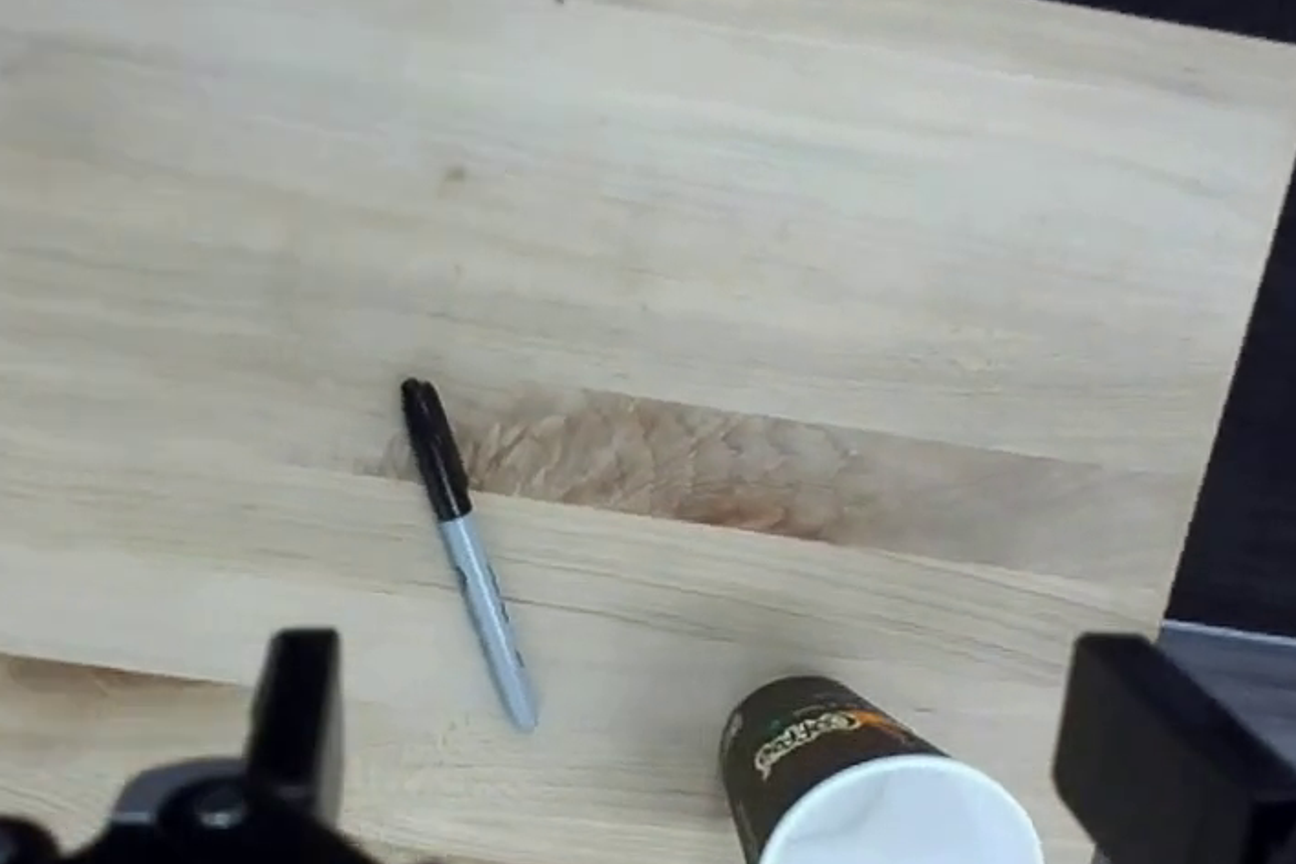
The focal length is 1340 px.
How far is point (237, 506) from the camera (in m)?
0.477
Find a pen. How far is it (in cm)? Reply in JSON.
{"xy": [425, 414], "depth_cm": 46.3}
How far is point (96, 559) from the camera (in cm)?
47.9
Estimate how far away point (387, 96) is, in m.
0.446
